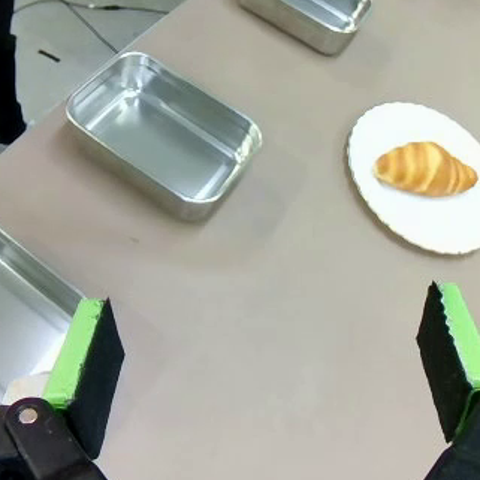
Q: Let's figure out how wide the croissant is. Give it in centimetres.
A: 6.4 cm
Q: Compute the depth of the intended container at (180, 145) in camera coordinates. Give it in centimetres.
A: 58.8 cm
